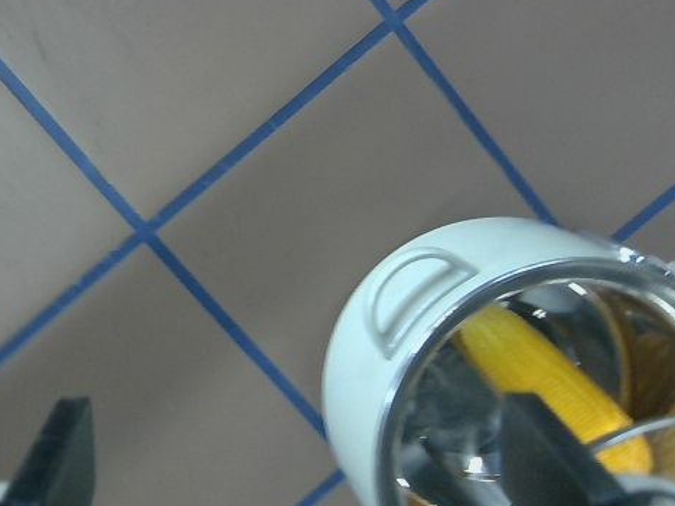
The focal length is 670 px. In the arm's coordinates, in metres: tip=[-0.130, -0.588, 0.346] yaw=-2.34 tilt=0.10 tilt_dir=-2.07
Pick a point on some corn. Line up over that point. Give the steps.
Corn: pixel (512, 355)
Going straight down, the gripper lands at: (214, 214)
Offset right in the picture ~ 0.185 m
Offset up in the picture ~ -0.083 m
Picture right, in the arm's axes = (cos(yaw), sin(yaw)) = (cos(-2.34), sin(-2.34)) = (-0.696, -0.718)
Picture up, in the arm's axes = (-sin(yaw), cos(yaw)) = (0.718, -0.696)
Move = offset right * picture right + offset up * picture up = 0.185 * (-0.696, -0.718) + (-0.083) * (0.718, -0.696) = (-0.188, -0.075) m
Goal = tip + move = (-0.130, -0.588) + (-0.188, -0.075) = (-0.318, -0.663) m
Distance to move = sqrt((-0.188)**2 + (-0.075)**2) = 0.202 m
Already lined up (within 0.02 m)? 0.202 >= 0.02, so no
